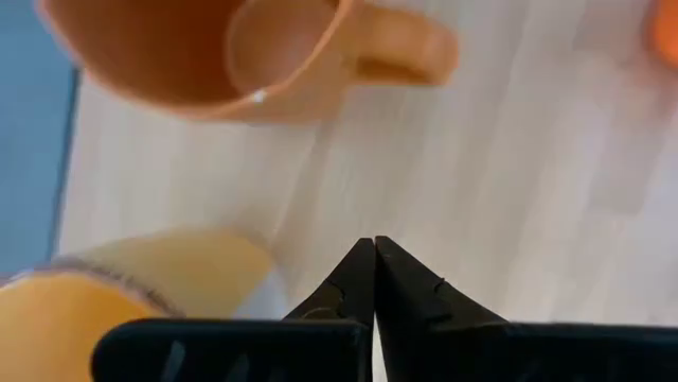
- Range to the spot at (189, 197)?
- 13.5in
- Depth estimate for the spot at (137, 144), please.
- 13.4in
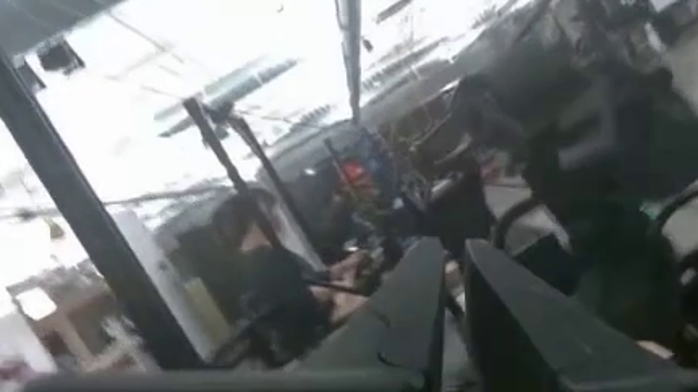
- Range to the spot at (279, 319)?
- 85.1in
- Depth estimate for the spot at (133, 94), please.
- 147.2in
